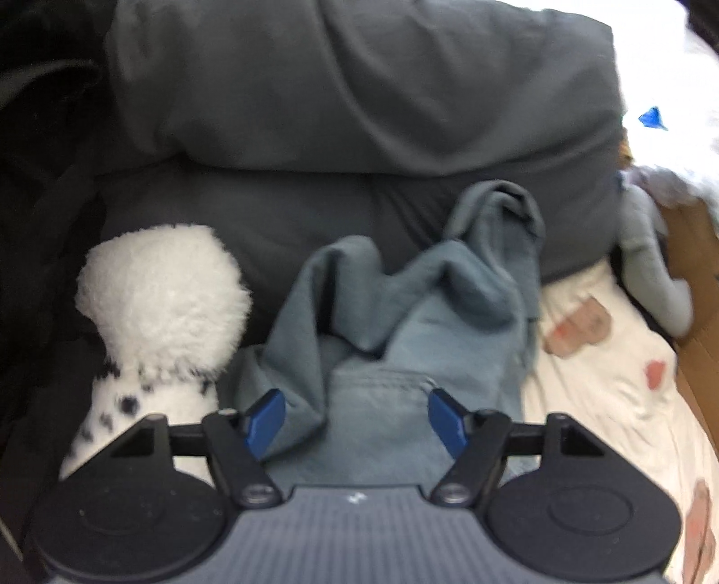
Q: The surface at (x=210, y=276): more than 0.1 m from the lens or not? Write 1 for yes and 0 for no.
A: 1
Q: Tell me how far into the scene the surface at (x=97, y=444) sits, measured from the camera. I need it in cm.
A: approx. 13.9 cm
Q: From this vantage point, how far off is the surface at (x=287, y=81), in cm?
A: approx. 19.8 cm
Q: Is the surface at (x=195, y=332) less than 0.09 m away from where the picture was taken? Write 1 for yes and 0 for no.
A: 0
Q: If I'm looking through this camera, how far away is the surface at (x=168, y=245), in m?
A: approx. 0.210 m
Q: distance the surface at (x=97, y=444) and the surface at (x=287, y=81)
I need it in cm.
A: approx. 27.4 cm
